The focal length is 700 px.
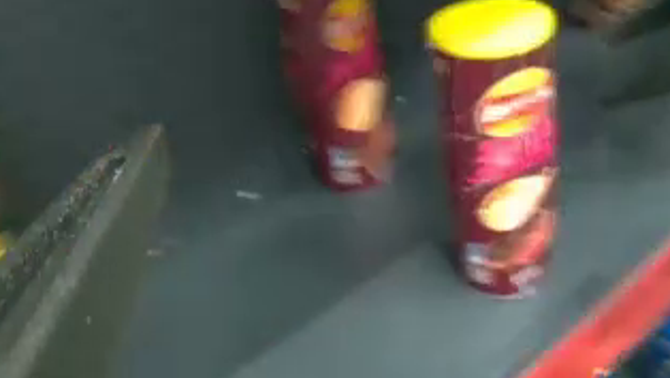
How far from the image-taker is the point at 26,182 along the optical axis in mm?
511

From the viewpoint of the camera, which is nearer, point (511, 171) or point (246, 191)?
point (511, 171)

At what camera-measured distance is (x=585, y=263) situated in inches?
20.69

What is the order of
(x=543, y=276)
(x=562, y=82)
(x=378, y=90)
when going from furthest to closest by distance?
1. (x=562, y=82)
2. (x=378, y=90)
3. (x=543, y=276)

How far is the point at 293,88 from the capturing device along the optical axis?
60.2 cm

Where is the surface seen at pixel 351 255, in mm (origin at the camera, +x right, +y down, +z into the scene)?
(15, 54, 575)

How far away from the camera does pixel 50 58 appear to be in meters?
0.49

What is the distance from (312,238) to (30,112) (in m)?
0.24

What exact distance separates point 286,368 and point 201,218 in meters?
0.17

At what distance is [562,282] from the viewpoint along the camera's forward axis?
51.5 cm

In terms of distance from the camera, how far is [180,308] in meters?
0.56

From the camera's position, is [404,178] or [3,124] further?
[404,178]

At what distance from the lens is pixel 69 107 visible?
508 mm

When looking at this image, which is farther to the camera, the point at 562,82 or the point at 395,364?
the point at 562,82

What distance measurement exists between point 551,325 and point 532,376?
0.04m

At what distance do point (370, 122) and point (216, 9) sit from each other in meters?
0.15

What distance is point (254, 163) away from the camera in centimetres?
62.6

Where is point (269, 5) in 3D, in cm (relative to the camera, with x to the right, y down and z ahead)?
(-5.1, -14.8, 57.1)

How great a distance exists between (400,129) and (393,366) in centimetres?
28.4

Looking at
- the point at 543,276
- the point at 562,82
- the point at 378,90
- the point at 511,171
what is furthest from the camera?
the point at 562,82

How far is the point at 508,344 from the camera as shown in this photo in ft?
1.57

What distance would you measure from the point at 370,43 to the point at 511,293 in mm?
226

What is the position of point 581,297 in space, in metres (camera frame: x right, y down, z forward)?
(0.182, 0.080, 0.500)
